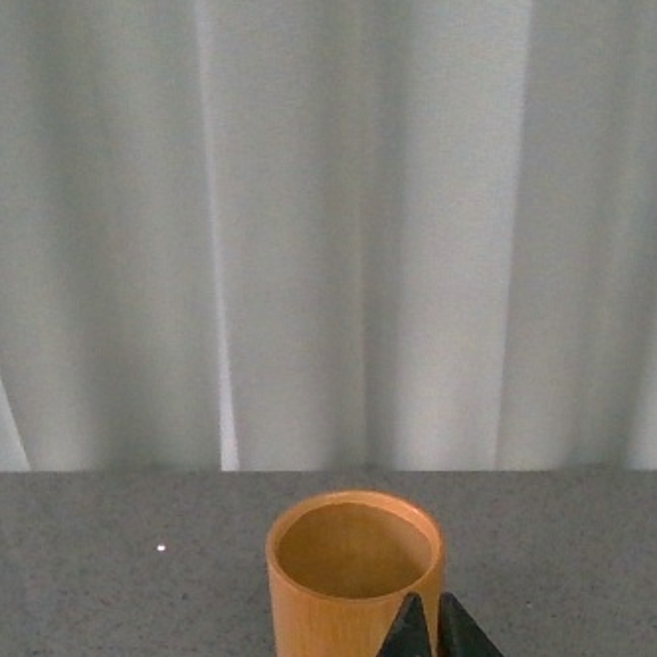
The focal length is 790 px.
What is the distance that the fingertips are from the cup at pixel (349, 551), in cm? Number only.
31.0
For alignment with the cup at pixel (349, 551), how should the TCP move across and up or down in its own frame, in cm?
0.6 to the left and 18.6 down
